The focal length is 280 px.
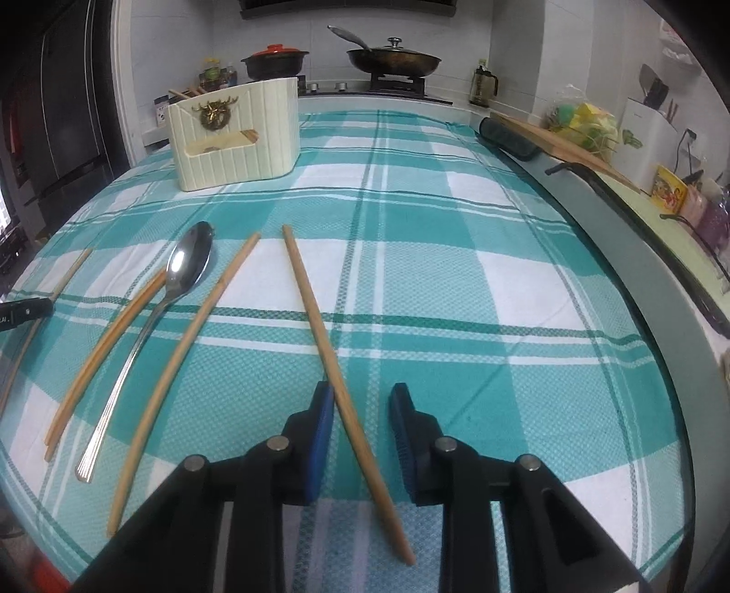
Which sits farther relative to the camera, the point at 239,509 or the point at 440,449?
the point at 440,449

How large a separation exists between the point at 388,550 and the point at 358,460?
0.042 m

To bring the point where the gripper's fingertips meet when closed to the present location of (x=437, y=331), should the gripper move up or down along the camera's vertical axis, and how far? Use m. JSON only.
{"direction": "up", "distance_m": 0.027}

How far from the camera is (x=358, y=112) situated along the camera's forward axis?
1.907 feet

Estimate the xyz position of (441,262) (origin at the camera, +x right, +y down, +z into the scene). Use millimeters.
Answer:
(58, -37, 192)

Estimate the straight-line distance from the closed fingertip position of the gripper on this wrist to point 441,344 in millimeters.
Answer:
51

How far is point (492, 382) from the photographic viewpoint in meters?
0.131

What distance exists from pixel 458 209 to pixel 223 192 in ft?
0.848

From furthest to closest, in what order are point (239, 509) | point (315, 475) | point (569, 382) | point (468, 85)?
point (468, 85)
point (569, 382)
point (315, 475)
point (239, 509)

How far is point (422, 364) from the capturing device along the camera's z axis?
0.139 metres

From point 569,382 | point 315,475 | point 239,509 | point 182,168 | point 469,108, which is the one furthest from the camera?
point 469,108

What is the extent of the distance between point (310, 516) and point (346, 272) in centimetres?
14.3

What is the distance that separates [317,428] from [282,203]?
0.737 feet

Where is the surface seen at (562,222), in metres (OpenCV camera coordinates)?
(0.245, -0.112, 0.260)

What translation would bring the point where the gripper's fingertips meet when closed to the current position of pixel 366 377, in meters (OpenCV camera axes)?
(0.002, -0.006, 0.004)

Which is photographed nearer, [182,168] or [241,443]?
[241,443]

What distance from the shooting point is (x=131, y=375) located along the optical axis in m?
0.122

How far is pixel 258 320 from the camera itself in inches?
6.08

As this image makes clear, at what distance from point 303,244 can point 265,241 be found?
3.2cm

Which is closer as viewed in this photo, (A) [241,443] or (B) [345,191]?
(A) [241,443]

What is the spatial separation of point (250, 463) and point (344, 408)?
5.8cm

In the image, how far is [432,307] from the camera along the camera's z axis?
0.535ft

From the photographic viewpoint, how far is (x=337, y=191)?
10.41 inches

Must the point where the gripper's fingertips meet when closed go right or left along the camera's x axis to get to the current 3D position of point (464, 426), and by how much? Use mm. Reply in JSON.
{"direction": "right", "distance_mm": 47}

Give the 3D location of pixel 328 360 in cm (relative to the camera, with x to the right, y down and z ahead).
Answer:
(-1.6, 2.2, 13.6)

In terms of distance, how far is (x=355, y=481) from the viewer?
10.0 centimetres

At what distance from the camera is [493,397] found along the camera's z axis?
0.125m
